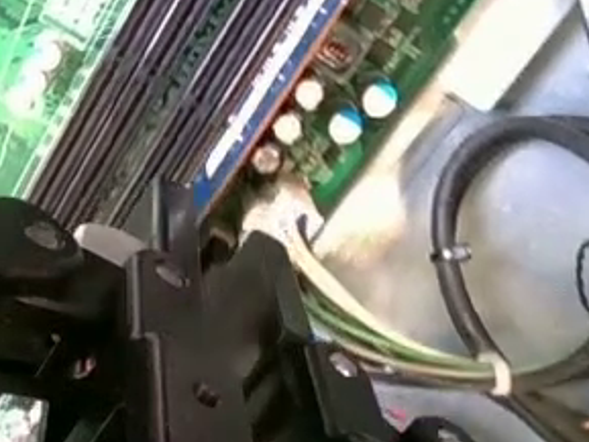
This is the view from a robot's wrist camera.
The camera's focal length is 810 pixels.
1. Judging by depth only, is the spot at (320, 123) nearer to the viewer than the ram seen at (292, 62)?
no
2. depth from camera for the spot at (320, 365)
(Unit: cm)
Maybe 12.6 cm.
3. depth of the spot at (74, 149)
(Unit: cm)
Looks like 19.1 cm.
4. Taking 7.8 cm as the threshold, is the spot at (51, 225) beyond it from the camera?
yes
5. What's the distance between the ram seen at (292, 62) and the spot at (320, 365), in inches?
They're about 2.6 in apart.
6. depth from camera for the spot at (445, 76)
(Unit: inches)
Roughly 8.2 in from the viewpoint.
